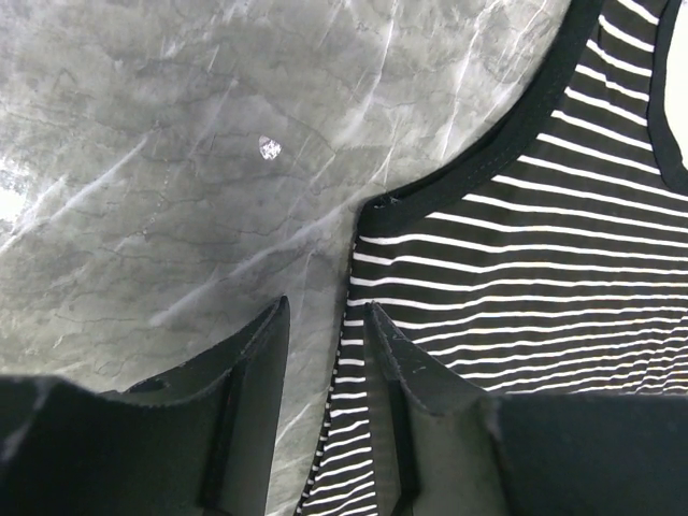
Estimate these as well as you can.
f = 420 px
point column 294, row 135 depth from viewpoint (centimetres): 12.7
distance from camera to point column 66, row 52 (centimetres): 9.5
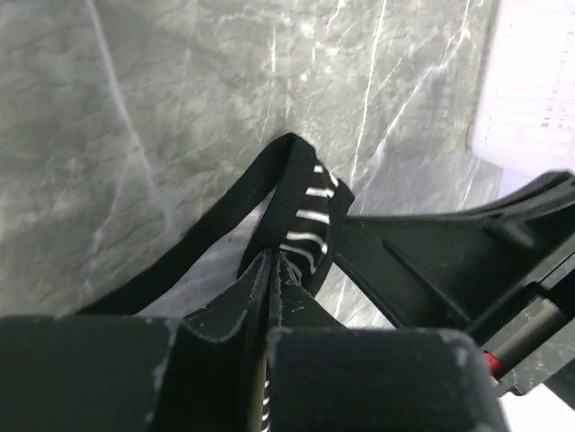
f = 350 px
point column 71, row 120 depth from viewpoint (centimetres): 9.3
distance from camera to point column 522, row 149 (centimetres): 29.9
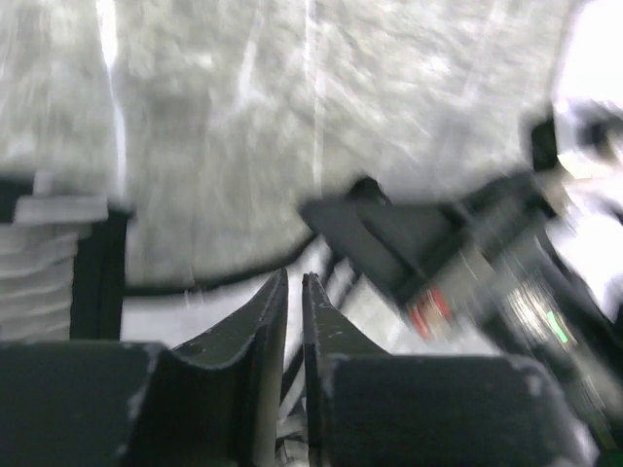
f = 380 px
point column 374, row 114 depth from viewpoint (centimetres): 24.3
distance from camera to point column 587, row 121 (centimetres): 19.8
